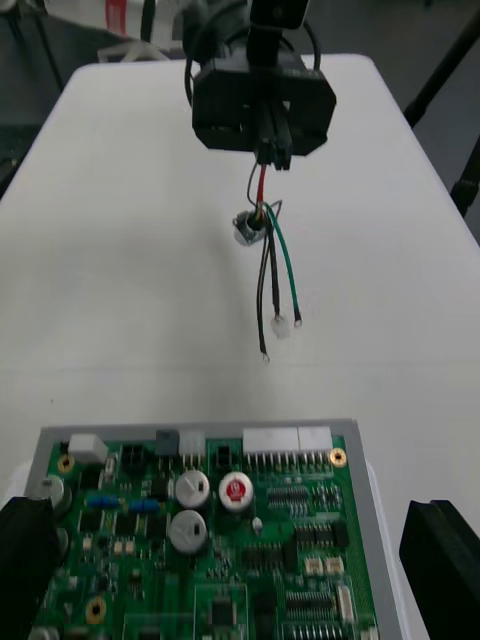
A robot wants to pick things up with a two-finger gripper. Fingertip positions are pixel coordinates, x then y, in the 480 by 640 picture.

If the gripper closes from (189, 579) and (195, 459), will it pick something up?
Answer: Yes

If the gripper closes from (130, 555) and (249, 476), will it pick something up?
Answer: No

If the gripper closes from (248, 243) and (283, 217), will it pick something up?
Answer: Yes

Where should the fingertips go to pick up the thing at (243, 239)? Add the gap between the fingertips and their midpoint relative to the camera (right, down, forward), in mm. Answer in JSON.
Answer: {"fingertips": [[227, 236], [292, 221]], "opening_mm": 73, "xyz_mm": [27, -97, 411]}

